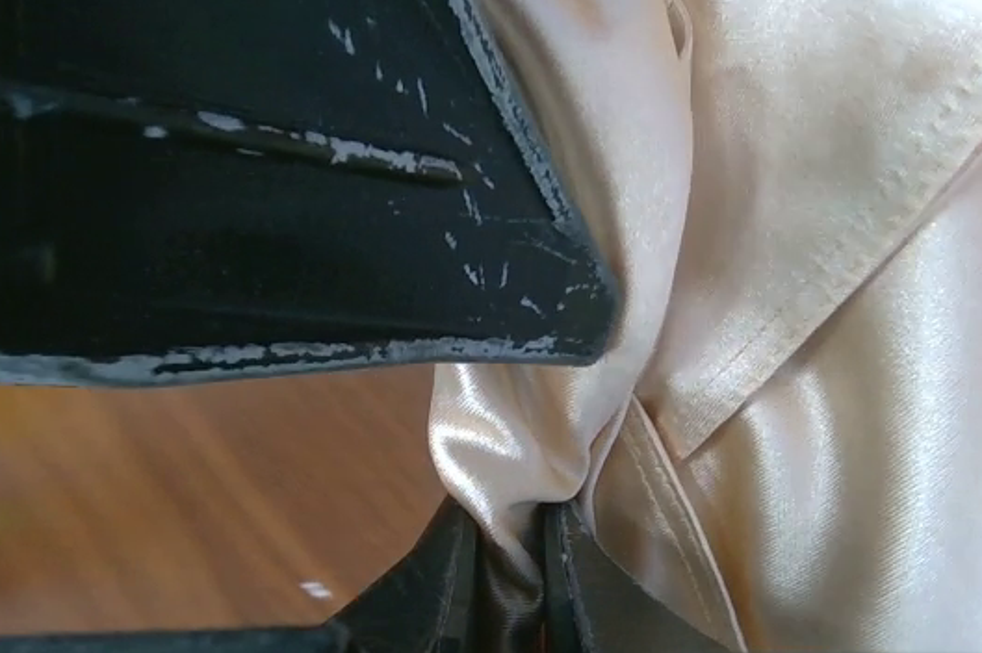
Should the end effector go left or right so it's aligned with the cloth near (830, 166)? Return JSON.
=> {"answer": "right"}
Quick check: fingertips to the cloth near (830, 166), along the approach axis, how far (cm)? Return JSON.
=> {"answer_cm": 1.8}
